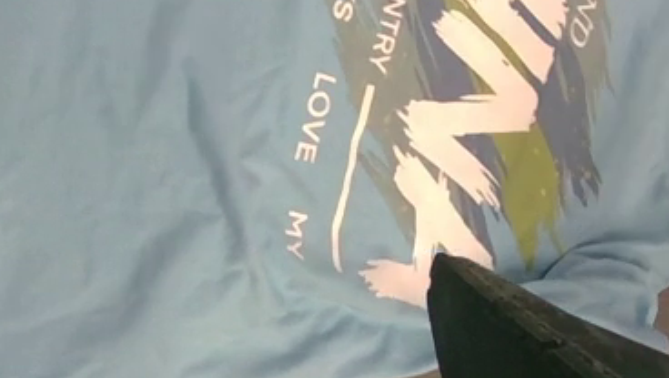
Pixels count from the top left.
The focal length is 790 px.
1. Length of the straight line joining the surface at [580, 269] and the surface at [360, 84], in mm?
The surface at [580, 269] and the surface at [360, 84] sit about 251 mm from each other.
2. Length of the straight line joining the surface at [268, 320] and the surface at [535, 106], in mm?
The surface at [268, 320] and the surface at [535, 106] sit about 213 mm from each other.
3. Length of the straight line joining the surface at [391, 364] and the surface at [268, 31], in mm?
The surface at [391, 364] and the surface at [268, 31] sit about 210 mm from each other.
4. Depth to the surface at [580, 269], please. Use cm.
From where the picture was taken, the surface at [580, 269] is about 56.2 cm away.
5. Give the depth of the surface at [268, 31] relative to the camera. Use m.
The distance between the lens and the surface at [268, 31] is 0.348 m.
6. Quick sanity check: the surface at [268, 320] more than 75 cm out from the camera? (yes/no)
No.
